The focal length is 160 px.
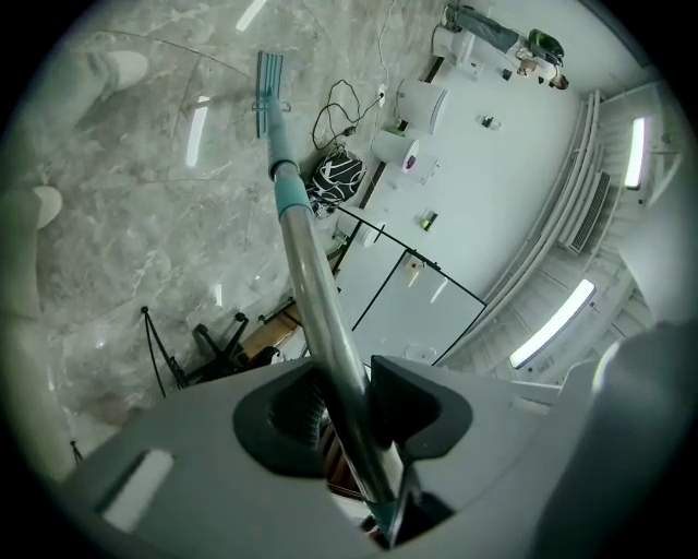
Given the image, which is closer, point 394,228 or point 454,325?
point 454,325

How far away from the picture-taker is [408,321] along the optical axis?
139.0 cm

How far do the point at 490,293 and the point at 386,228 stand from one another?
6.302 ft

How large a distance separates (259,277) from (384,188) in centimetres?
208.8

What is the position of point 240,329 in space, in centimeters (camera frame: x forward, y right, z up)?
(105.6, -79.2, -38.0)

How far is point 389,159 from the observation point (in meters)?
1.576

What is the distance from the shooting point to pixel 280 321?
173.9 cm

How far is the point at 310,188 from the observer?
94.2cm

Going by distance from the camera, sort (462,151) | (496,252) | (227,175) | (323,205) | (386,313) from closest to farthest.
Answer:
(227,175) < (323,205) < (386,313) < (462,151) < (496,252)

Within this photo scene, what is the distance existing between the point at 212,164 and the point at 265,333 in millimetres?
1550

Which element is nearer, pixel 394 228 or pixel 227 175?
pixel 227 175

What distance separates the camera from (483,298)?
7.172 ft

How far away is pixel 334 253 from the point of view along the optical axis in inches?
100.91

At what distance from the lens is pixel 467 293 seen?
3.943 feet

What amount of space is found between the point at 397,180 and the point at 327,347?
259.5 cm

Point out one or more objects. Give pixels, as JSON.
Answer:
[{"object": "mop shaft", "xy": [314, 298]}]

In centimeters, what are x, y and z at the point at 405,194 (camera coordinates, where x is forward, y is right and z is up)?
(216.9, 82.4, 120.0)

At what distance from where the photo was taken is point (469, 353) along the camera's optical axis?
224.1cm
